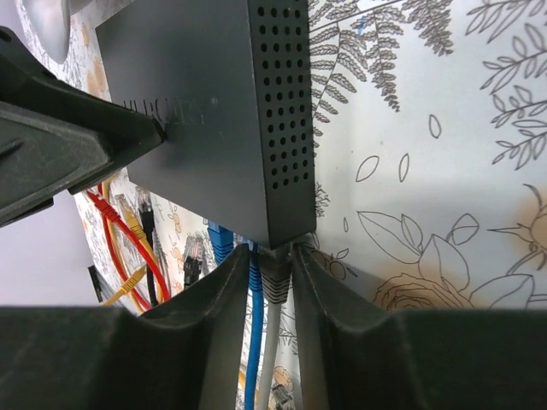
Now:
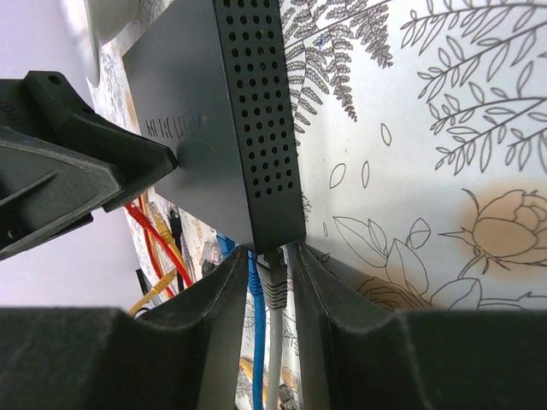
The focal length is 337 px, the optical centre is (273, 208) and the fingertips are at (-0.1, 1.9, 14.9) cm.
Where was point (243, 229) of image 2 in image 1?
[251, 221]
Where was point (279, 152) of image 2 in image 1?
[297, 141]
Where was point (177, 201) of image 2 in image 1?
[160, 190]
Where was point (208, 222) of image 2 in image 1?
[202, 213]
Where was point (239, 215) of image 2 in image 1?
[249, 207]
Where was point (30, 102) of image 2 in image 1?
out of view
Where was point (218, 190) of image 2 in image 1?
[222, 179]
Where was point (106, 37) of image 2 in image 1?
[76, 4]
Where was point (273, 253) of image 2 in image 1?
[282, 248]
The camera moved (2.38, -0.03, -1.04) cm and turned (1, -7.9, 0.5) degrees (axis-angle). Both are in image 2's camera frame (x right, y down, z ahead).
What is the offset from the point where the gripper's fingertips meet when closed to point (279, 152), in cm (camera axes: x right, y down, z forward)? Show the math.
Same point in image 1: (297, 141)
Lens distortion: small
Corrected for the turn = (297, 141) rotated by (-1, 7.9, -0.5) degrees = (344, 145)
Shift in x = 344 − 279 = 65 px
Pixels from centre = 344 − 273 = 71 px
Depth = (focal length × move right − pixels from centre × move ahead) ÷ shift = (337 × 2.38 − 71 × (-1.04)) ÷ 65 = (802.06 − (-73.84)) ÷ 65 = 875.9 ÷ 65 = 13.5 cm
Right of the camera = (x − centre x) × depth ÷ focal length = (279 − 273) × 13.5 ÷ 337 = 0.2 cm
Down from the camera = (y − centre y) × depth ÷ focal length = (152 − 208) × 13.5 ÷ 337 = -2.2 cm
Offset = (right, down, depth) − fingertips = (0.2, -2.2, 13.5) − (-0.1, 1.9, 14.9) = (0.3, -4.1, -1.4) cm
Would the fingertips close on that exact spot? no
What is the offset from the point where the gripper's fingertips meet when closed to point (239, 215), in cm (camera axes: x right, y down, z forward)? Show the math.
Same point in image 1: (249, 207)
Lens distortion: small
Corrected for the turn = (249, 207) rotated by (-1, 7.9, -0.5) degrees = (296, 213)
Shift in x = 296 − 239 = 57 px
Pixels from centre = 296 − 273 = 23 px
Depth = (focal length × move right − pixels from centre × move ahead) ÷ shift = (337 × 2.38 − 23 × (-1.04)) ÷ 57 = (802.06 − (-23.92)) ÷ 57 = 825.98 ÷ 57 = 14.5 cm
Right of the camera = (x − centre x) × depth ÷ focal length = (239 − 273) × 14.5 ÷ 337 = -1.5 cm
Down from the camera = (y − centre y) × depth ÷ focal length = (215 − 208) × 14.5 ÷ 337 = 0.3 cm
Offset = (right, down, depth) − fingertips = (-1.5, 0.3, 14.5) − (-0.1, 1.9, 14.9) = (-1.4, -1.6, -0.4) cm
Would the fingertips close on that exact spot? maybe
